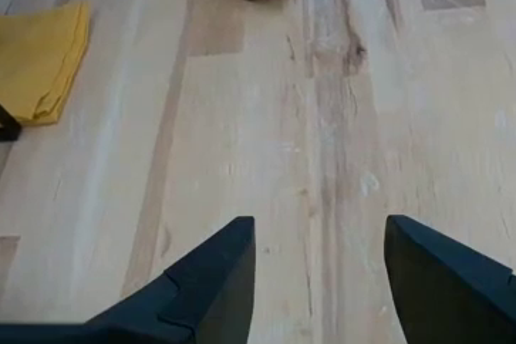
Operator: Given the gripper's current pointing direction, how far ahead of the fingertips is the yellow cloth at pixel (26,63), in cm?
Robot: 26.3
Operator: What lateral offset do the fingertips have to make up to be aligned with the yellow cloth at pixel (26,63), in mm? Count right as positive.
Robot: -201
